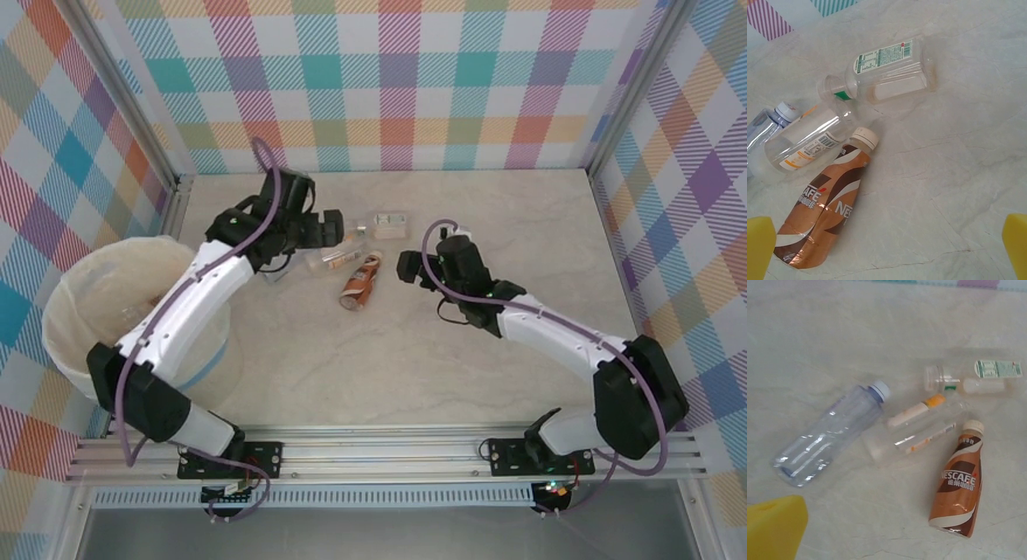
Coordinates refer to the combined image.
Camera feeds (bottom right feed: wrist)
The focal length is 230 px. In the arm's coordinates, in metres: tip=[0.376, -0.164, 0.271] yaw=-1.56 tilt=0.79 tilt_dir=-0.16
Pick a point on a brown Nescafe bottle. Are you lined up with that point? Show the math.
Brown Nescafe bottle: pixel (960, 481)
Spot straight below the gripper: (891, 500)
Offset right in the picture: about 0.086 m
Offset up in the picture: about 0.023 m
Picture right, in the arm's axes = (cos(yaw), sin(yaw)) = (cos(-1.56), sin(-1.56)) = (0.011, -1.000)
Picture up, in the arm's axes = (-sin(yaw), cos(yaw)) = (1.000, 0.011)
Move = offset right * picture right + offset up * picture up = 0.086 * (0.011, -1.000) + 0.023 * (1.000, 0.011) = (0.024, -0.086) m
Target = tip + move = (0.376, -0.164) + (0.024, -0.086) = (0.400, -0.250) m
Distance to move = sqrt(0.024^2 + (-0.086)^2) = 0.089 m
Lined up (within 0.02 m)? 0.089 >= 0.02, so no
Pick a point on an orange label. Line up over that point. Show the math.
Orange label: pixel (935, 401)
Spot straight below the gripper: (891, 500)
Offset right in the picture: about 0.055 m
Offset up in the picture: about 0.134 m
Picture right, in the arm's axes = (cos(yaw), sin(yaw)) = (cos(-1.56), sin(-1.56)) = (0.011, -1.000)
Picture up, in the arm's axes = (-sin(yaw), cos(yaw)) = (1.000, 0.011)
Move = offset right * picture right + offset up * picture up = 0.055 * (0.011, -1.000) + 0.134 * (1.000, 0.011) = (0.135, -0.054) m
Target = tip + move = (0.376, -0.164) + (0.135, -0.054) = (0.511, -0.218) m
Distance to move = sqrt(0.135^2 + (-0.054)^2) = 0.145 m
Lined up to begin with (within 0.02 m)? 0.145 >= 0.02, so no
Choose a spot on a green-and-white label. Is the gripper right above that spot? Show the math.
Green-and-white label: pixel (998, 369)
Spot straight below the gripper: (891, 500)
Offset right in the picture: about 0.154 m
Offset up in the picture: about 0.187 m
Picture right, in the arm's axes = (cos(yaw), sin(yaw)) = (cos(-1.56), sin(-1.56)) = (0.011, -1.000)
Picture up, in the arm's axes = (-sin(yaw), cos(yaw)) = (1.000, 0.011)
Move = offset right * picture right + offset up * picture up = 0.154 * (0.011, -1.000) + 0.187 * (1.000, 0.011) = (0.189, -0.152) m
Target = tip + move = (0.376, -0.164) + (0.189, -0.152) = (0.565, -0.316) m
Distance to move = sqrt(0.189^2 + (-0.152)^2) = 0.243 m
Lined up (within 0.02 m)? 0.243 >= 0.02, so no
